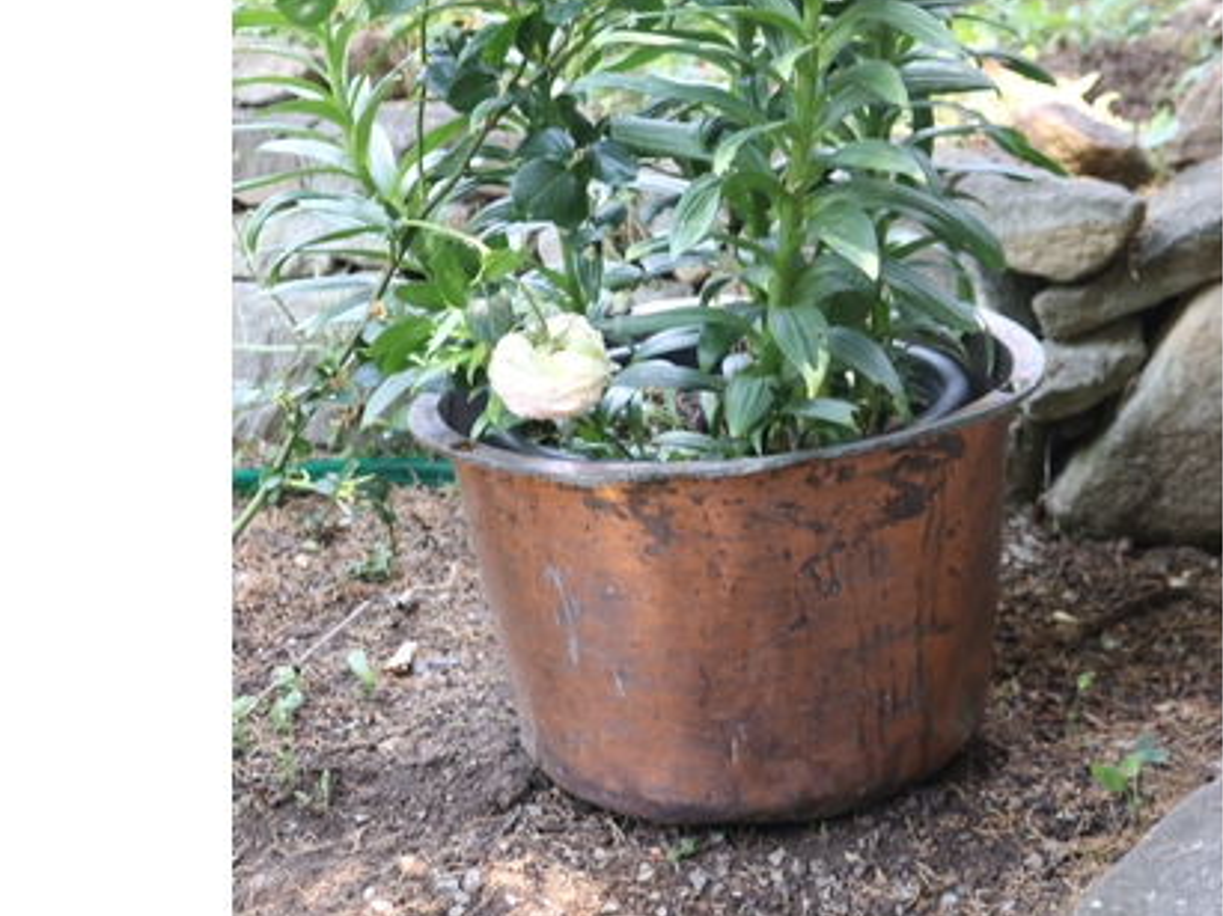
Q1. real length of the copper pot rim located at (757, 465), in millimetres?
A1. 490 millimetres

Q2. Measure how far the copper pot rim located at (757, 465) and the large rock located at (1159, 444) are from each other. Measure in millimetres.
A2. 716 millimetres

